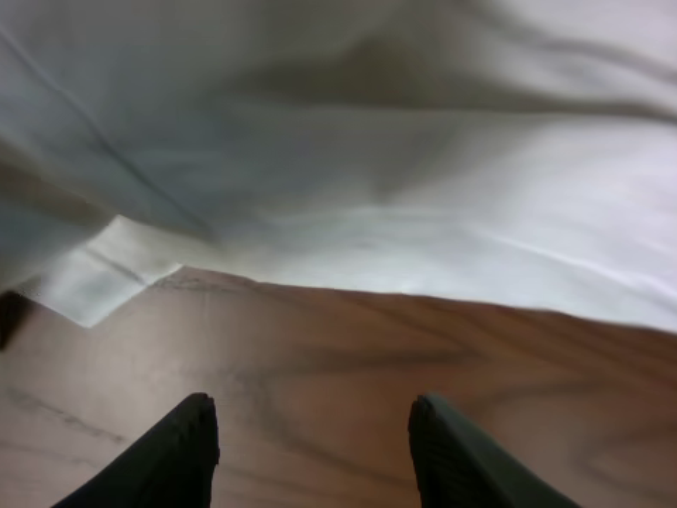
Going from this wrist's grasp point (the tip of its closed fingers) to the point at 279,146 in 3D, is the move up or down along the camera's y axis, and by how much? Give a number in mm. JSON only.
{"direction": "up", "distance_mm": 69}

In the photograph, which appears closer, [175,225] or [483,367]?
[175,225]

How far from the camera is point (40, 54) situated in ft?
0.397

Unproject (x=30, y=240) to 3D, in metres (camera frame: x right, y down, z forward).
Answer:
(-0.095, -0.004, 0.136)

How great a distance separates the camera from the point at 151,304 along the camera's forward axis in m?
0.154

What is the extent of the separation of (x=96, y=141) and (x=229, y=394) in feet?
0.334

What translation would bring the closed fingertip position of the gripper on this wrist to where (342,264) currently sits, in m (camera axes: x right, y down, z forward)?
(0.007, -0.030, 0.075)

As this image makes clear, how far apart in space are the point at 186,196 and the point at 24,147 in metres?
0.047

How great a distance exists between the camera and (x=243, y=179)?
149 millimetres

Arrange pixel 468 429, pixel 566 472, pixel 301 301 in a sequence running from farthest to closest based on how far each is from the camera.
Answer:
1. pixel 566 472
2. pixel 301 301
3. pixel 468 429

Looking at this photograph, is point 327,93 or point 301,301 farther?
point 301,301

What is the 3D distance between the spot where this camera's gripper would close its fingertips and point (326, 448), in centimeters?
11.4

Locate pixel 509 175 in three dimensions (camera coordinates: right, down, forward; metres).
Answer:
(0.065, -0.030, 0.178)

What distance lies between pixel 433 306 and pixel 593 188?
0.266ft

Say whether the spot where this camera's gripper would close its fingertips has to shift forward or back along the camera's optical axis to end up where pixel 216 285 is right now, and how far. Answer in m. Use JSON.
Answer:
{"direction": "forward", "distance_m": 0.063}

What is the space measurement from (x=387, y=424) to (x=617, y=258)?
0.126 meters

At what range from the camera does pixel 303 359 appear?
0.589ft

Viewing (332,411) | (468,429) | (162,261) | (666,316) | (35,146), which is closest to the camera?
(468,429)

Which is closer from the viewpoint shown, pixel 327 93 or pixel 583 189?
pixel 327 93

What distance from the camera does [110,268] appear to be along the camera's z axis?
146mm

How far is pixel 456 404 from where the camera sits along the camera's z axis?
0.211 m

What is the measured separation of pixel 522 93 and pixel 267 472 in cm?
18.1

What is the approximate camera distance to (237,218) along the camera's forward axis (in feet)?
0.501

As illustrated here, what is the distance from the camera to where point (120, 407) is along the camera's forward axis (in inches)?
6.44

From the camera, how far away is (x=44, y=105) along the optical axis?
0.125m

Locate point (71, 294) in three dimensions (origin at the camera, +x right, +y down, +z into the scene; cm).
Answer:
(-8.7, 1.3, 14.5)

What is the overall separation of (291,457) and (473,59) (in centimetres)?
17.1
